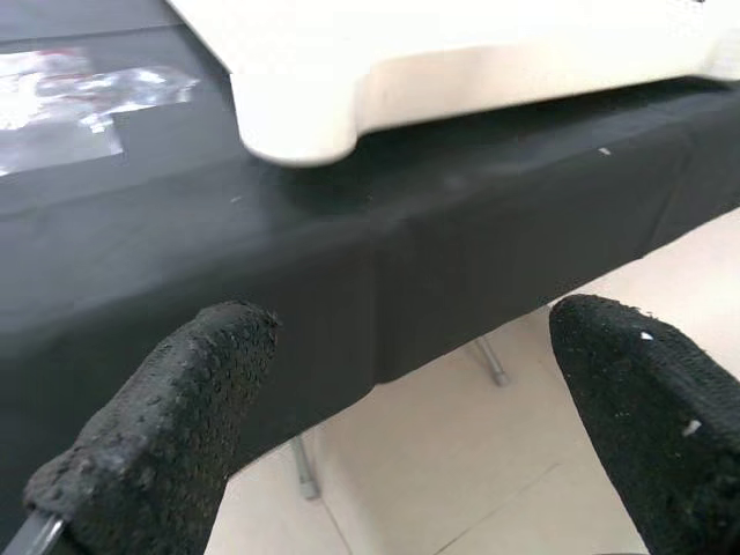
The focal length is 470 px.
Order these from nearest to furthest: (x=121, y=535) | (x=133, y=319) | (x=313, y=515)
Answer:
(x=121, y=535), (x=133, y=319), (x=313, y=515)

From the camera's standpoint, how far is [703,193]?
0.336 m

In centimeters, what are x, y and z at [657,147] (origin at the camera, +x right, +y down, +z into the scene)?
(16.7, -7.8, 27.9)

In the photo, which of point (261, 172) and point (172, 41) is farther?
point (172, 41)

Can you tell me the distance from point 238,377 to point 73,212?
0.148 metres

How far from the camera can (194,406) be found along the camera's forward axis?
0.066 meters

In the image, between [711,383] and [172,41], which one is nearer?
[711,383]

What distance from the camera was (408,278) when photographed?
221 mm

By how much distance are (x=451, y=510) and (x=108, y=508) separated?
847 mm

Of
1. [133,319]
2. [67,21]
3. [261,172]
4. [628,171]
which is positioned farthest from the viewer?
[67,21]

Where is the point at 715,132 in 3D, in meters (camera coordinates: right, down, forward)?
(0.220, -0.095, 0.306)

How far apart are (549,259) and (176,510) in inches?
9.88

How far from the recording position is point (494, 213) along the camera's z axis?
0.231 meters

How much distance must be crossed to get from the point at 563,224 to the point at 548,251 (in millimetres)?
17

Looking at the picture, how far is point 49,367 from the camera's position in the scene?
5.76 inches

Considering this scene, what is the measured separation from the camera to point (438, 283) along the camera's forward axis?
0.769 feet

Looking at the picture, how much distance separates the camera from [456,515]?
2.617 ft

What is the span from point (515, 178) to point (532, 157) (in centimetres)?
2.4

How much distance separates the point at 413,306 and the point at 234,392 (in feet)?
0.519

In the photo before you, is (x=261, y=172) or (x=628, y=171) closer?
(x=261, y=172)

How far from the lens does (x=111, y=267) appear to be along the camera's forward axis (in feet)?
0.548

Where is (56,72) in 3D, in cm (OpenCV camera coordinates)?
(-18.9, -12.2, 27.6)

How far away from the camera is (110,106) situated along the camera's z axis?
25.2 centimetres
